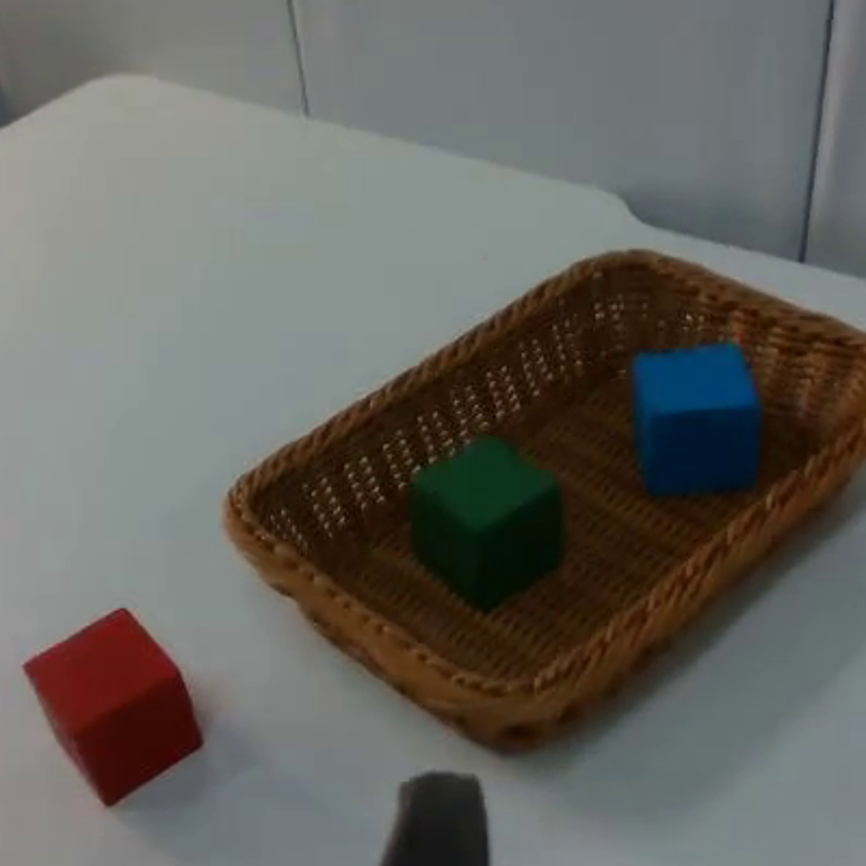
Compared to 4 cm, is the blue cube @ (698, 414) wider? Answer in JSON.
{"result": true}
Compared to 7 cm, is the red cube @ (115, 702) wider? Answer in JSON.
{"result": false}
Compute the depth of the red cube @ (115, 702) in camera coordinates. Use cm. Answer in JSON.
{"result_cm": 52.3}
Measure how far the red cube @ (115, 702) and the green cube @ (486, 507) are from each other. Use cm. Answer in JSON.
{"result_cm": 17.3}
